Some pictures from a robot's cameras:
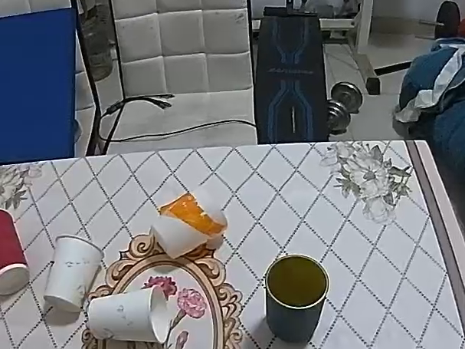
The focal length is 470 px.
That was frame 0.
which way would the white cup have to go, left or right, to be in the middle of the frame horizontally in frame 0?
right
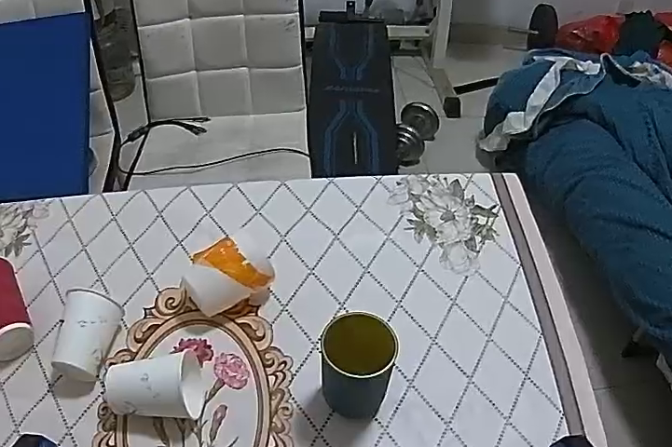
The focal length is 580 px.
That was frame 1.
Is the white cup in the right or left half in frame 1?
left
